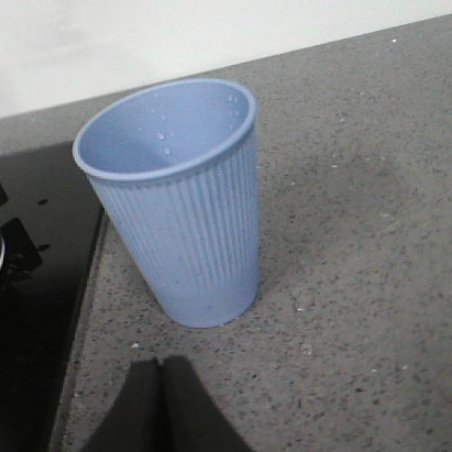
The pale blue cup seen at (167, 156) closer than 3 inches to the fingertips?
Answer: No
